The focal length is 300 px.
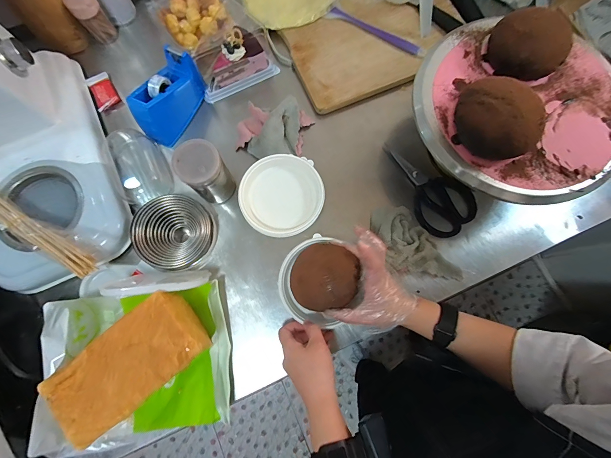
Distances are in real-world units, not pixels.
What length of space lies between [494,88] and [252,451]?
1.315 meters

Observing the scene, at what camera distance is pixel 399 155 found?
0.524 meters

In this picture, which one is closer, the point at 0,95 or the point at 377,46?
the point at 0,95

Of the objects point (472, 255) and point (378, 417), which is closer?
point (378, 417)

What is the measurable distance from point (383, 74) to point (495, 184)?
30.1 cm

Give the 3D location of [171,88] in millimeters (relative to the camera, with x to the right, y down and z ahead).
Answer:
(-224, -236, 496)

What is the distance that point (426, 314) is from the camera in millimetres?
420

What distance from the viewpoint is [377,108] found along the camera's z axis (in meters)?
0.557

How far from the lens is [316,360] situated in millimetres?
383

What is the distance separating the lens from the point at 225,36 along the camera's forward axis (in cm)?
51.5

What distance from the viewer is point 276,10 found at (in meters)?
0.577

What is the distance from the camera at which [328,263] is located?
42.5 centimetres

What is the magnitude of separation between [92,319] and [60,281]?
118 millimetres

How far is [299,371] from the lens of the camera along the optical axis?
1.236ft

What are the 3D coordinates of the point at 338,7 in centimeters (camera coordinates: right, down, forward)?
(6.5, -43.5, 58.1)

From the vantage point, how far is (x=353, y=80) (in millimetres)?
555

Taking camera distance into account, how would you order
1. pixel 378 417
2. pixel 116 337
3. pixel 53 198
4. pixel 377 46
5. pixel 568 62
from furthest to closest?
pixel 377 46 > pixel 53 198 > pixel 568 62 > pixel 116 337 > pixel 378 417

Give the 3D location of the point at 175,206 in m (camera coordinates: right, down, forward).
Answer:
(-0.202, -0.035, 0.461)

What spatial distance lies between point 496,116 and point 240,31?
16.97 inches

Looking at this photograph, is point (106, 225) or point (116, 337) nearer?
point (116, 337)

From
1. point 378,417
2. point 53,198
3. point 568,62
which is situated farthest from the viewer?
point 53,198

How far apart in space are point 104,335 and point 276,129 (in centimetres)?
40.2

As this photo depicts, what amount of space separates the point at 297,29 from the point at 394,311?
1.795 feet
